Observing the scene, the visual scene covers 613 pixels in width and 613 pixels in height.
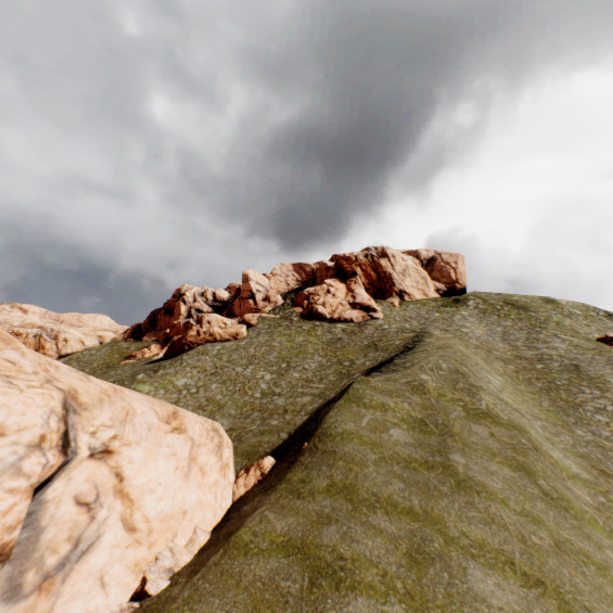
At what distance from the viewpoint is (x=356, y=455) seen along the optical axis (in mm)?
15124

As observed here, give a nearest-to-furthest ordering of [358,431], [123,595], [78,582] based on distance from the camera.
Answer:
[78,582]
[123,595]
[358,431]

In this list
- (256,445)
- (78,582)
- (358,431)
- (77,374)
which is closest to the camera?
(78,582)

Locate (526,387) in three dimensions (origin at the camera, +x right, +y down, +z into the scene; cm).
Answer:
(1859, 693, 2960)

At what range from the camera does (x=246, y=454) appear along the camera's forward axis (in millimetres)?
22473

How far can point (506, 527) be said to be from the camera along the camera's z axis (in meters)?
11.8

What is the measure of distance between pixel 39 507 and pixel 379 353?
1283 inches

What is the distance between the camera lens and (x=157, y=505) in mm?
11691

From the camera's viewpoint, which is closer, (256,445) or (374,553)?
(374,553)

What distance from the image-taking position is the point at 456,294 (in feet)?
216

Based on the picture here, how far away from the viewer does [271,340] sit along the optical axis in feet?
153

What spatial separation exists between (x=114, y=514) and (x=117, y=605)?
7.41 feet

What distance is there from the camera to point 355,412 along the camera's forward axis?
18.7 m

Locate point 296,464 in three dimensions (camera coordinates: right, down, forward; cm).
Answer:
(-43, 699, 1525)

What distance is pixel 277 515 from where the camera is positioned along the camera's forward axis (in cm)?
1217

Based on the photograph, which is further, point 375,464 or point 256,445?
point 256,445

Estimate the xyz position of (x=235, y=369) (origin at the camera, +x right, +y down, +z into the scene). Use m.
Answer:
(-7.89, 7.10, 38.64)

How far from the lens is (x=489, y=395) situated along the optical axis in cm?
2165

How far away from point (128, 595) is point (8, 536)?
4.60 metres

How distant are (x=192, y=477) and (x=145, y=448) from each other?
2.66 metres

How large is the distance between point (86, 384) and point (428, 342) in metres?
31.5

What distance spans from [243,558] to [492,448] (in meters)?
12.5

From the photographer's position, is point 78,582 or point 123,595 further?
point 123,595
